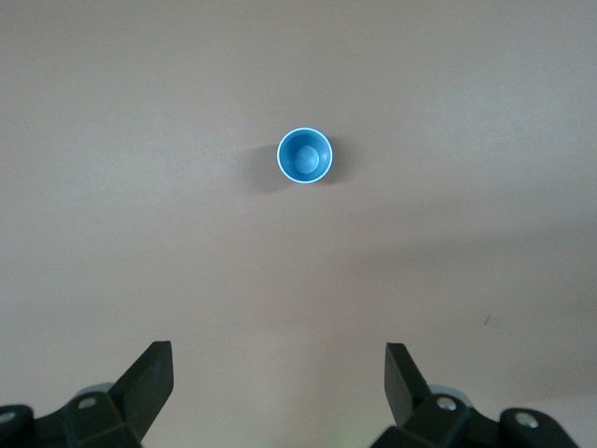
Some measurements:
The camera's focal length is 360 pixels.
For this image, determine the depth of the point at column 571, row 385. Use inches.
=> It's roughly 26.5 in from the lens.
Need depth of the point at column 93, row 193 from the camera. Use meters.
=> Around 0.618 m.
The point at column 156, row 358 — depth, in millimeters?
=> Somewhere near 136 mm.
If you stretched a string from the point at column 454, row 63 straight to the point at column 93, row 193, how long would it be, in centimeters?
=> ~64.9 cm
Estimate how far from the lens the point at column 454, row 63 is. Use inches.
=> Roughly 23.4 in from the viewpoint.
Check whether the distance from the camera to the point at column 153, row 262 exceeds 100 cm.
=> no
